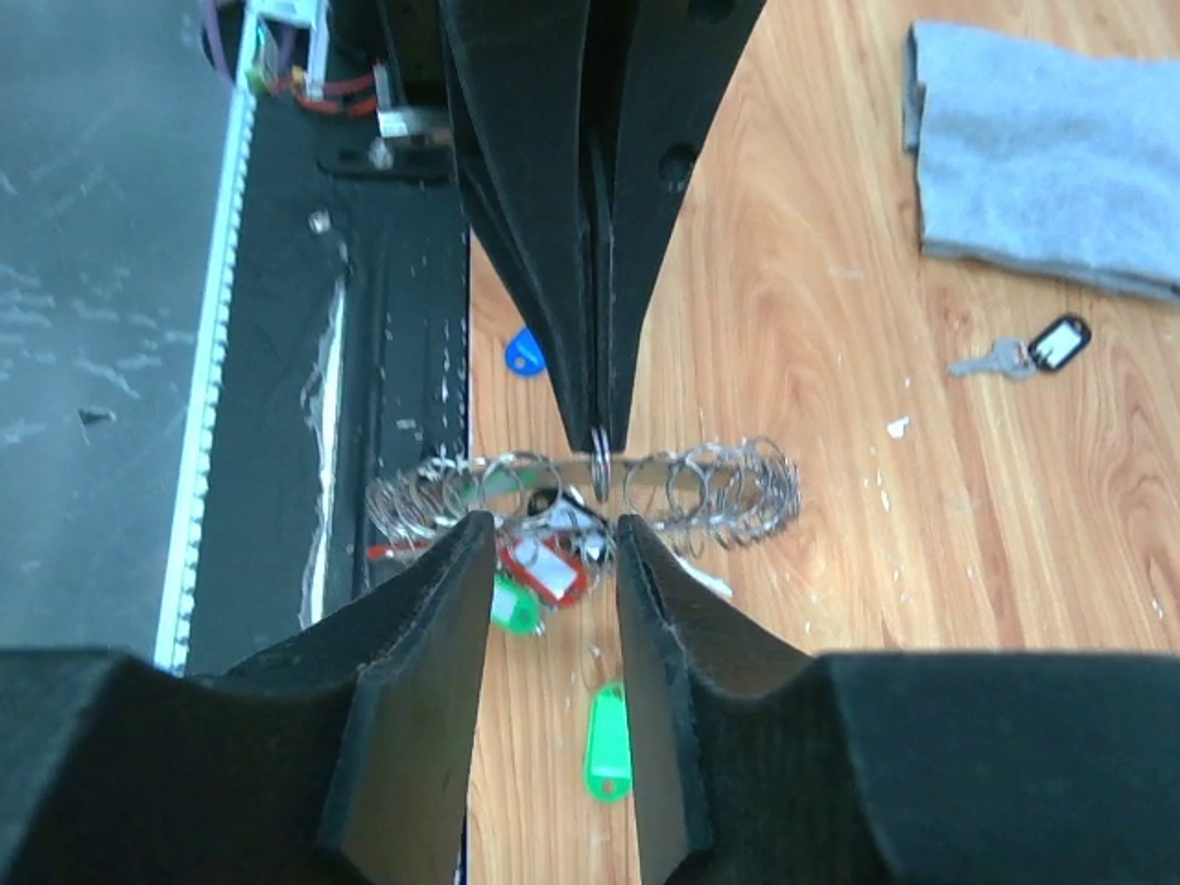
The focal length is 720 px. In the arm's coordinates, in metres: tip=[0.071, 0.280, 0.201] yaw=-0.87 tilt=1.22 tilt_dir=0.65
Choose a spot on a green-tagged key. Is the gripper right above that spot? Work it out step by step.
Green-tagged key: pixel (609, 742)
Where the gripper would land: (510, 618)
Error right in the image ≈ 0.045 m
Error up in the image ≈ -0.052 m
Image right, in the arm's axes = (cos(yaw), sin(yaw)) = (cos(-0.87), sin(-0.87)) = (0.645, -0.764)
Image up, in the arm's axes = (-sin(yaw), cos(yaw)) = (0.764, 0.645)
Move = error right × image right + error up × image up = 0.045 × (0.645, -0.764) + (-0.052) × (0.764, 0.645) = (-0.011, -0.068) m
Target = tip + move = (0.071, 0.280) + (-0.011, -0.068) = (0.060, 0.212) m
Length of the move = √((-0.011)² + (-0.068)²) = 0.069 m
Lined up (within 0.02 m)? 0.069 ≥ 0.02, so no
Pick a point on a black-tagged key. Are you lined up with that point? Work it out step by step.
Black-tagged key: pixel (1066, 336)
Where the gripper would land: (510, 618)
Error right in the image ≈ 0.313 m
Error up in the image ≈ 0.161 m
Image right, in the arm's axes = (cos(yaw), sin(yaw)) = (cos(-0.87), sin(-0.87)) = (0.645, -0.764)
Image up, in the arm's axes = (-sin(yaw), cos(yaw)) = (0.764, 0.645)
Move = error right × image right + error up × image up = 0.313 × (0.645, -0.764) + 0.161 × (0.764, 0.645) = (0.325, -0.135) m
Target = tip + move = (0.071, 0.280) + (0.325, -0.135) = (0.396, 0.145) m
Length of the move = √(0.325² + (-0.135)²) = 0.352 m
Lined up (within 0.02 m)? 0.352 ≥ 0.02, so no
